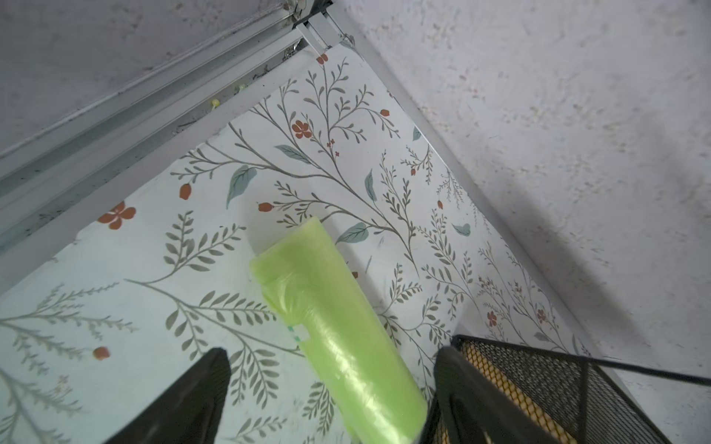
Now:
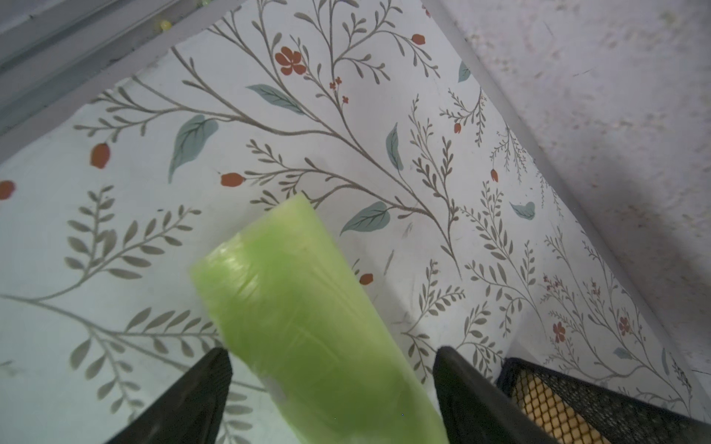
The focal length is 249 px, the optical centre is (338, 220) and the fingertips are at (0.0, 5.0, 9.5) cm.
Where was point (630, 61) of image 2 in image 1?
[519, 132]
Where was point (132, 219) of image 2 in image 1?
[203, 232]
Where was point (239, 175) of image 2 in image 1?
[269, 204]
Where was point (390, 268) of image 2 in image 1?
[369, 268]
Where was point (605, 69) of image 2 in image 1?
[506, 135]
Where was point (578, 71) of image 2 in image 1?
[491, 135]
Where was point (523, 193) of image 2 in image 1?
[461, 217]
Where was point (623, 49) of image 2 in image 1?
[513, 124]
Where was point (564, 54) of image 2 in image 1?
[481, 124]
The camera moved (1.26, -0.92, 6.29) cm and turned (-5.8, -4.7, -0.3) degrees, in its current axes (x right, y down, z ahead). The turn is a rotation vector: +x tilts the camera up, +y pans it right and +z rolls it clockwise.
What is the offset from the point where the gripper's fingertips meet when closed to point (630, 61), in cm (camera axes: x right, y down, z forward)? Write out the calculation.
Same point in image 1: (519, 132)
Lens distortion: small
With the camera's turn undone = (519, 132) rotated by (5.8, 4.7, 0.3) degrees = (562, 96)
Shift in x = 562 - 630 = -68 px
Pixels from centre = 562 - 338 = 224 px
Depth = (focal length × move right - pixels from centre × move ahead) / shift = (249 × 1.26 - 224 × 6.29) / (-68) = (313.74 - 1408.96) / (-68) = -1095.22 / (-68) = 16.1 cm
Right of the camera ≈ 19.0 cm
Down from the camera ≈ -9.5 cm
Offset = (right, down, depth) - fingertips = (19.0, -9.5, 16.1) - (0.0, 5.0, 9.5) = (19.0, -14.5, 6.6) cm
Would the fingertips close on that exact spot? no
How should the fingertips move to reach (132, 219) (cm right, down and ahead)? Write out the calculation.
Same point in image 1: (203, 232)
Lens distortion: small
With the camera's turn undone = (203, 232) rotated by (5.8, 4.7, 0.3) degrees = (228, 206)
Shift in x = 228 - 132 = 96 px
Pixels from centre = 228 - 338 = -110 px
Depth = (focal length × move right - pixels from centre × move ahead) / shift = (249 × 1.26 - (-110) × 6.29) / 96 = (313.74 - (-691.9)) / 96 = 1005.64 / 96 = 10.5 cm
Right of the camera = (x - centre x) × depth / focal length = (132 - 338) × 10.5 / 249 = -8.7 cm
Down from the camera = (y - centre y) × depth / focal length = (219 - 220) × 10.5 / 249 = 0.0 cm
Offset = (right, down, depth) - fingertips = (-8.7, 0.0, 10.5) - (0.0, 5.0, 9.5) = (-8.7, -5.0, 1.0) cm
Would the fingertips close on that exact spot? no
